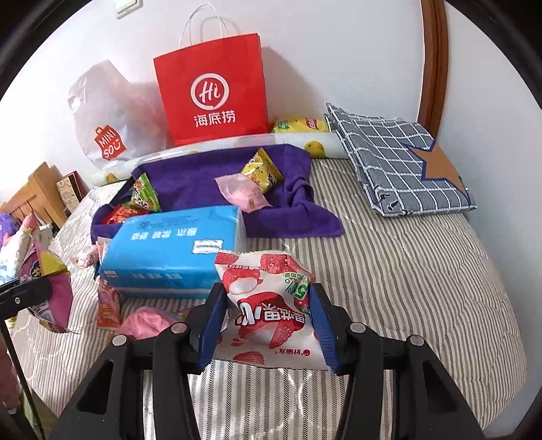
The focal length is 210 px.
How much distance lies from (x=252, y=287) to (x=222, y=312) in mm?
20

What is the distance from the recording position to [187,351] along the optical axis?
6.7cm

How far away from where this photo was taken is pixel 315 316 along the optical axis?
0.321ft

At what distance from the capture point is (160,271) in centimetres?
16.5

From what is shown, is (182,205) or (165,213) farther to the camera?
(182,205)

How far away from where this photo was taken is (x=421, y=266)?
0.207 m

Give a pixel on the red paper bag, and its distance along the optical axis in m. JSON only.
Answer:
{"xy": [213, 91], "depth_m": 0.344}

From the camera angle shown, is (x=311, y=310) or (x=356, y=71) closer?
(x=311, y=310)

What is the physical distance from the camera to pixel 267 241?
0.839 feet

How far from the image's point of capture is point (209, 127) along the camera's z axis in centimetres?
40.6

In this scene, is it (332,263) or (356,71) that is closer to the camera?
(332,263)

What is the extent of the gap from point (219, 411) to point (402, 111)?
729 mm

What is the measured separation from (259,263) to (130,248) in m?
0.149

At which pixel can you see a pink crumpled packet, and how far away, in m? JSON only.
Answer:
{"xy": [146, 322], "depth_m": 0.130}

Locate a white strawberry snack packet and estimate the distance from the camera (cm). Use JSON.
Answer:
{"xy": [268, 305], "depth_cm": 9.9}

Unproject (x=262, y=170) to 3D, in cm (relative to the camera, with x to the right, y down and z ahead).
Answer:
(-0.7, -9.3, 28.5)

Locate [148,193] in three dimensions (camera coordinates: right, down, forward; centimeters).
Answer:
(-19.1, -6.7, 28.9)

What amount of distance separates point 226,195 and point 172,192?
0.534ft

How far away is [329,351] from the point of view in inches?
2.88

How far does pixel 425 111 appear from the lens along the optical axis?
38.5 cm
